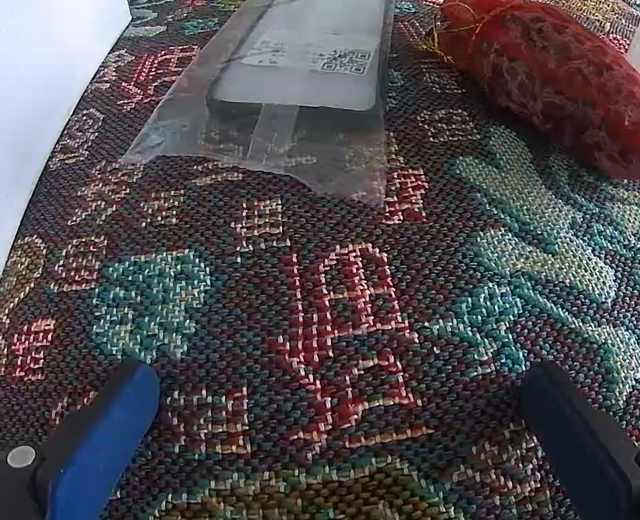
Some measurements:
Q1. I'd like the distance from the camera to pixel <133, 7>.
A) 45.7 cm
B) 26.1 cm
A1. B

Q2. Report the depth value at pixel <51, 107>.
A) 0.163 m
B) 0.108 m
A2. A

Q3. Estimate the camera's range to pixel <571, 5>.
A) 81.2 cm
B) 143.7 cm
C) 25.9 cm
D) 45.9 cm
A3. C

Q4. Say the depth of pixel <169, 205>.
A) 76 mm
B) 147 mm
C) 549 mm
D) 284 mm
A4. B

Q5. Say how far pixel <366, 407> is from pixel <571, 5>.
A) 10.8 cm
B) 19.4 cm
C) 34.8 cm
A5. C

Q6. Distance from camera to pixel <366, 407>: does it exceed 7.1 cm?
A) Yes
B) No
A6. A

